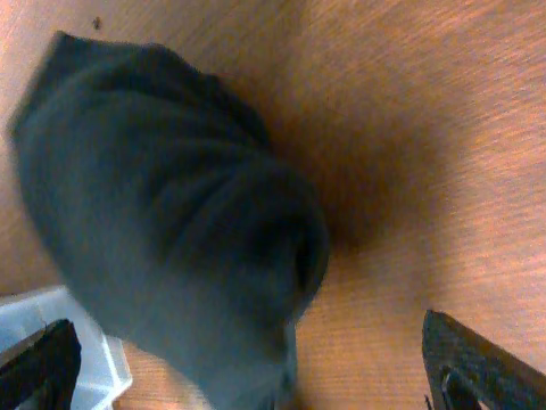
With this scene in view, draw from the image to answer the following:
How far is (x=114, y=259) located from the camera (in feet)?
0.337

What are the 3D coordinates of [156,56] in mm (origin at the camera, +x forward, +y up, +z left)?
(113, 47, 37)

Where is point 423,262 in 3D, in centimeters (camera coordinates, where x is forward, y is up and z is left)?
(12.5, -1.9, -4.8)

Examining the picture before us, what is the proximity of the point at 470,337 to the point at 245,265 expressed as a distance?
0.159 feet

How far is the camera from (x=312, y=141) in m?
0.136

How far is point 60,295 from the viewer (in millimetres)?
204

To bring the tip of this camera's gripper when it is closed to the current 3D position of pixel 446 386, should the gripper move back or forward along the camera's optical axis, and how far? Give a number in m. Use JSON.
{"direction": "back", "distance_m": 0.019}

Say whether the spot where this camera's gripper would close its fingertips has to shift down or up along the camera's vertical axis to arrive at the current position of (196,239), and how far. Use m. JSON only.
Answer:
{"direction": "up", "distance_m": 0.026}

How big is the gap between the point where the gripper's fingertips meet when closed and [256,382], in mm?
19

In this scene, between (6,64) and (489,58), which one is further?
(6,64)

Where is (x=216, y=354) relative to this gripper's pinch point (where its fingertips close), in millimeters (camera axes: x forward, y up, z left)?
(3, -6, 5)

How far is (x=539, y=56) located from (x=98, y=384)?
0.828 feet

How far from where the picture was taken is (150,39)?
0.543ft

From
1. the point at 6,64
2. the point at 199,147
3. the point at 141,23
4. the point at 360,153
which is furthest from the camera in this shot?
the point at 6,64

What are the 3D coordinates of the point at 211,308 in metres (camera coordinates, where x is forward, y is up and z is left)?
(0.092, -0.026, 0.016)

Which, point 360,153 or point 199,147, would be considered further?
point 360,153

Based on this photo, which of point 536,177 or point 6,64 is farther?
point 6,64

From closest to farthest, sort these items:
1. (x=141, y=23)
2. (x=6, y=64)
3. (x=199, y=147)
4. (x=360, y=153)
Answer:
(x=199, y=147) < (x=360, y=153) < (x=141, y=23) < (x=6, y=64)

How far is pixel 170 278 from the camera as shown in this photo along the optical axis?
0.094m

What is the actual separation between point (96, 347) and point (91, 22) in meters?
0.186

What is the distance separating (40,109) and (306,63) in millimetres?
93

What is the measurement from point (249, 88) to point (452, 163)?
0.077 metres

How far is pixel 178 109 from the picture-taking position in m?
0.104

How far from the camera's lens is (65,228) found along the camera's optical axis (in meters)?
0.113

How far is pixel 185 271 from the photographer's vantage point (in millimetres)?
92

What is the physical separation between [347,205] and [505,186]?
4.6 cm

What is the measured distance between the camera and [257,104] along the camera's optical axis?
0.473 feet
